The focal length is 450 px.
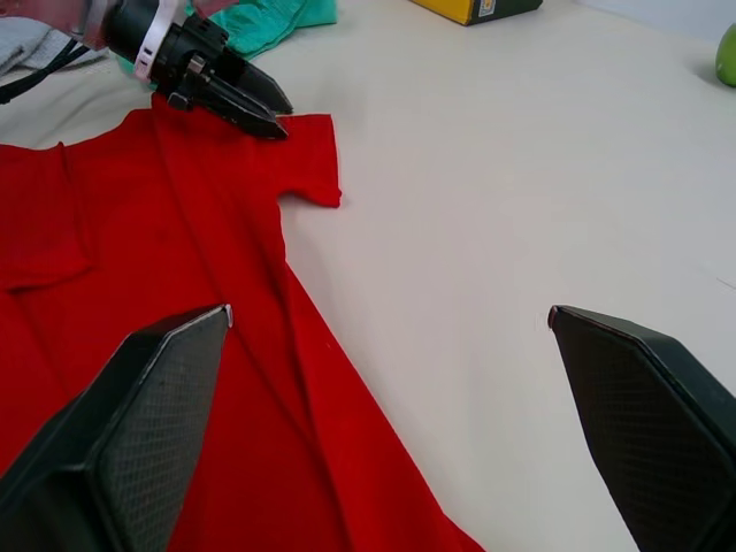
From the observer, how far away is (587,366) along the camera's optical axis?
0.087 metres

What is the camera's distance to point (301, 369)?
0.679 feet

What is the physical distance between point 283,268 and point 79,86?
32.9 centimetres

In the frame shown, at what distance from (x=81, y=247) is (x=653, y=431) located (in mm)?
293

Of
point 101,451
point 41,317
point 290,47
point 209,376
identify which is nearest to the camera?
point 101,451

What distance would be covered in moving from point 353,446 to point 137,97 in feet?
1.232

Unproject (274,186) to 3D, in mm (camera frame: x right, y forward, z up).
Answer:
(-65, 308, 59)

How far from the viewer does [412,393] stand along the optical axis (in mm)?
212

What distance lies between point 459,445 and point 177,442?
14.7 cm

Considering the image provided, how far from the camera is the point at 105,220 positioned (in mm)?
282

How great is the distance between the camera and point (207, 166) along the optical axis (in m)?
0.320

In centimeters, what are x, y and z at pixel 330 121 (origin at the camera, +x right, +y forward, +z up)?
(-3.2, 37.4, 12.6)

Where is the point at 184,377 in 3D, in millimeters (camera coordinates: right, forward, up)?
(-32, 77, -18)

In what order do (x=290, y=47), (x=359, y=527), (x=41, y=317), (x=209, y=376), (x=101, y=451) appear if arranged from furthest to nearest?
1. (x=290, y=47)
2. (x=41, y=317)
3. (x=359, y=527)
4. (x=209, y=376)
5. (x=101, y=451)

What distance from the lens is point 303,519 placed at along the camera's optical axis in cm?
16.9

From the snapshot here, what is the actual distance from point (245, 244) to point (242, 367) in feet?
0.271

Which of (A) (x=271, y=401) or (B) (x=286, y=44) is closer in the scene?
(A) (x=271, y=401)

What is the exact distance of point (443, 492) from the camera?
0.181 metres

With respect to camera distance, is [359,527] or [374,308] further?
[374,308]

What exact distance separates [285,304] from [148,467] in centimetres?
17.1

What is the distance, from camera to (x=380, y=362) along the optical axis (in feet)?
0.734

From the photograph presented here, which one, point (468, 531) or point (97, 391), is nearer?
point (97, 391)

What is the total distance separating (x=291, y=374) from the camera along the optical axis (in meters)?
0.209
